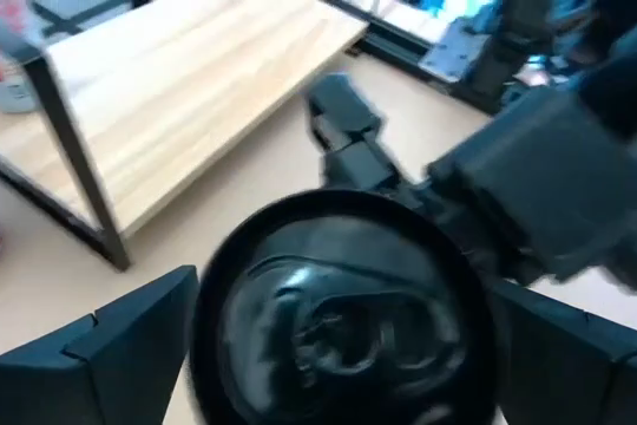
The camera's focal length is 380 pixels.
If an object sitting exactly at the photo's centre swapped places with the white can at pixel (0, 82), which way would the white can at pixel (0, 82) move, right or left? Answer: right
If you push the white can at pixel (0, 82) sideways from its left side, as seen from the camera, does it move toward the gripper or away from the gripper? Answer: toward the gripper
